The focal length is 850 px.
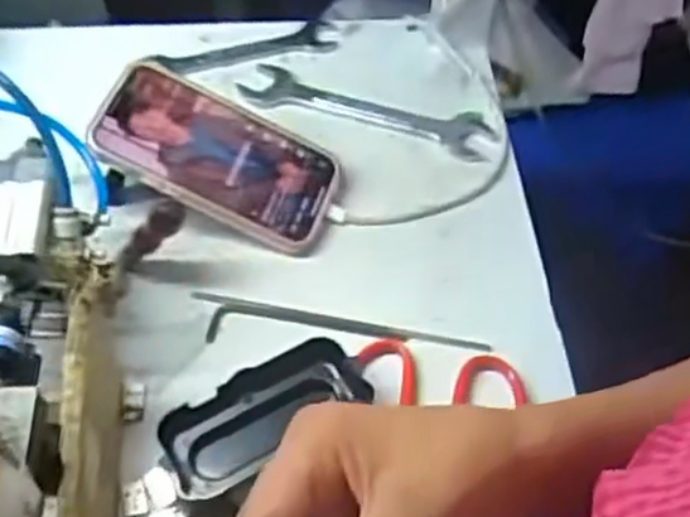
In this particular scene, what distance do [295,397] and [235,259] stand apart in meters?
0.10

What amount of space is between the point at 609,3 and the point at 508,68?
16.6 cm

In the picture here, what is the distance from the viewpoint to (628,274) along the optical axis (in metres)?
1.19

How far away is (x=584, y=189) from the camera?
112.5cm

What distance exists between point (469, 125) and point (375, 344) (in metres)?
0.19

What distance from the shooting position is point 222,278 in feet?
1.71

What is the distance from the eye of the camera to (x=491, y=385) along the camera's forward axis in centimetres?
48.0

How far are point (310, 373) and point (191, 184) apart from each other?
5.54 inches

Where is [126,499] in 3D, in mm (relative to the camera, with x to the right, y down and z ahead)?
(-110, 122, 432)

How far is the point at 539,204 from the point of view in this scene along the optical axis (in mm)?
1130

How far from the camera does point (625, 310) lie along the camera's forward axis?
1.21m

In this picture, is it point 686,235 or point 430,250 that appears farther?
point 686,235

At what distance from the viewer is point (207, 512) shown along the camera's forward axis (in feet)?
1.39

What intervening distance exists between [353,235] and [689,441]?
0.27 m

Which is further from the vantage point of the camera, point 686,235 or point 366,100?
point 686,235

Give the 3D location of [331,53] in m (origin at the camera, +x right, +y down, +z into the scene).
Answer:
(-0.011, -0.155, 0.636)

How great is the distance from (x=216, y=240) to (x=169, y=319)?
2.33 inches

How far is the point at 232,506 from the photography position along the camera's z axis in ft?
1.40

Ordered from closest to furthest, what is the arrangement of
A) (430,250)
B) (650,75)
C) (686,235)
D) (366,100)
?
(430,250) → (366,100) → (650,75) → (686,235)

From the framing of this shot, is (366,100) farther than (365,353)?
Yes

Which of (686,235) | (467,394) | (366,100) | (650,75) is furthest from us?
(686,235)

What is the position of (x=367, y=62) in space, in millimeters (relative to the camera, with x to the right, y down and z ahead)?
(17, -146, 624)

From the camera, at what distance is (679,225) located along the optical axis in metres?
1.16
